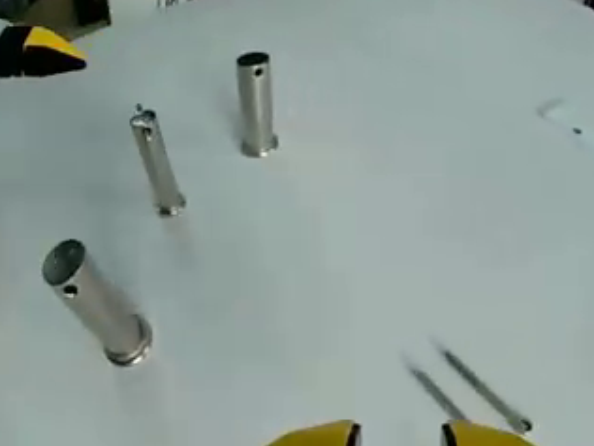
Q: Pixel <354, 87> — depth? Measure in cm. Tell me briefly.
A: Estimated at 30.7 cm.
Q: depth from camera for pixel <453, 127>
Measure in cm. Tell me briefly.
A: 27.0 cm, roughly.
Q: Distance from pixel <354, 87> to pixel <121, 232>? Measure in cm. Tell me briefly.
A: 20.6 cm or so.
Q: distance camera pixel <121, 232>
Measure in cm. Tell me briefly.
A: Approximately 21.6 cm.
